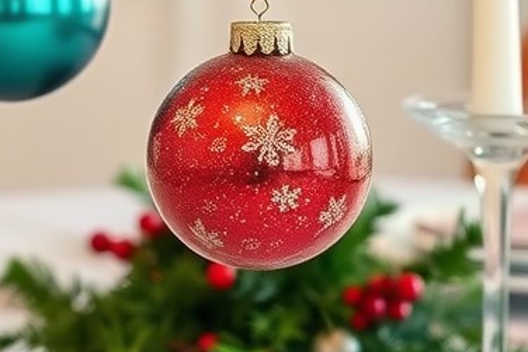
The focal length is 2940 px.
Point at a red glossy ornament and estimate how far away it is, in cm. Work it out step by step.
Pixel: (259, 154)
Endpoints: (259, 21), (259, 267)
Apparent span = 267 - 21 = 246 px
True span ≈ 7.9 cm
Depth = focal length * true span / apparent span = 2940 * 7.9 / 246 = 94.4 cm
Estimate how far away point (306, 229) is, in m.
0.95
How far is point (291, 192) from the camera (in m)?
0.94
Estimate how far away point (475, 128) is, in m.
1.08
